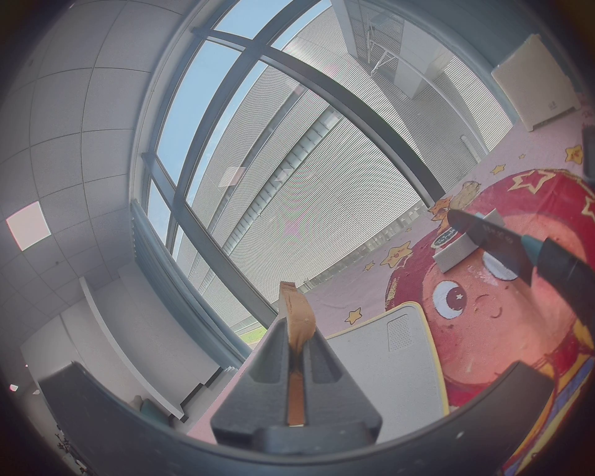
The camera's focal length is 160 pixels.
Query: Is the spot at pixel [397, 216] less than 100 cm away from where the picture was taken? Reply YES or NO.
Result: YES.
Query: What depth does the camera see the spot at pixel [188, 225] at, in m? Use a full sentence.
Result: Relative to the camera, the spot at pixel [188, 225] sits at a depth of 1.185 m.
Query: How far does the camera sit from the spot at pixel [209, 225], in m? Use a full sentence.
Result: The spot at pixel [209, 225] lies at roughly 1.152 m from the camera.
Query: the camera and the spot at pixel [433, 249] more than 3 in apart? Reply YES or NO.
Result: YES.
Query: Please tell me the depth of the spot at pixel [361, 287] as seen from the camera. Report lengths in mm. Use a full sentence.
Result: Seen from the camera, the spot at pixel [361, 287] lies at a depth of 264 mm.
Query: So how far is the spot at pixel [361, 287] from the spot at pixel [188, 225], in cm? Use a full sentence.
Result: A straight line from the spot at pixel [361, 287] to the spot at pixel [188, 225] would be 138.2 cm long.
